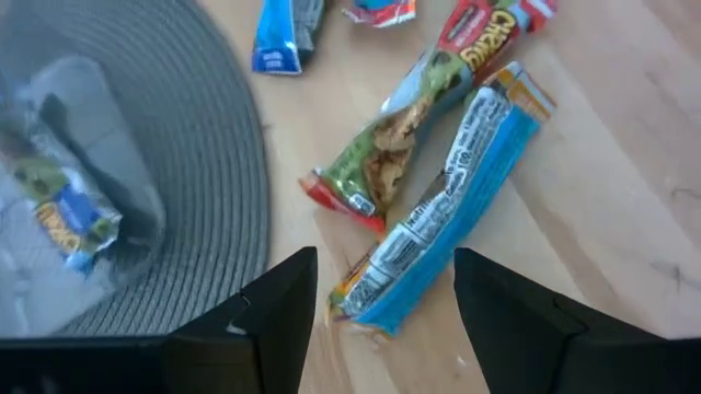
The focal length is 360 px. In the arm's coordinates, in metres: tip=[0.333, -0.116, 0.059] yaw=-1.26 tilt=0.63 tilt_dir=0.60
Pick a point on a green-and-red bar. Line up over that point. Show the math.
Green-and-red bar: pixel (400, 148)
Going straight down, the gripper lands at: (395, 268)
Gap right in the picture ≈ 0.005 m
Gap up in the picture ≈ 0.047 m
Picture right, in the arm's axes = (cos(yaw), sin(yaw)) = (cos(-1.26), sin(-1.26)) = (0.306, -0.952)
Picture up, in the arm's axes = (-sin(yaw), cos(yaw)) = (0.952, 0.306)
Move = gap right * picture right + gap up * picture up = 0.005 * (0.306, -0.952) + 0.047 * (0.952, 0.306) = (0.046, 0.010) m
Goal = tip + move = (0.333, -0.116) + (0.046, 0.010) = (0.379, -0.106) m
Distance to move = sqrt(0.046^2 + 0.010^2) = 0.047 m
Lined up before the move (within 0.02 m)? 0.047 >= 0.02, so no
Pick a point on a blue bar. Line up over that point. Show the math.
Blue bar: pixel (438, 223)
Going straight down, the gripper lands at: (395, 268)
Gap right in the picture ≈ 0.018 m
Gap up in the picture ≈ 0.016 m
Picture right, in the arm's axes = (cos(yaw), sin(yaw)) = (cos(-1.26), sin(-1.26)) = (0.306, -0.952)
Picture up, in the arm's axes = (-sin(yaw), cos(yaw)) = (0.952, 0.306)
Move = gap right * picture right + gap up * picture up = 0.018 * (0.306, -0.952) + 0.016 * (0.952, 0.306) = (0.021, -0.012) m
Goal = tip + move = (0.333, -0.116) + (0.021, -0.012) = (0.354, -0.128) m
Distance to move = sqrt(0.021^2 + (-0.012)^2) = 0.024 m
Lined up before the move (within 0.02 m)? 0.024 >= 0.02, so no
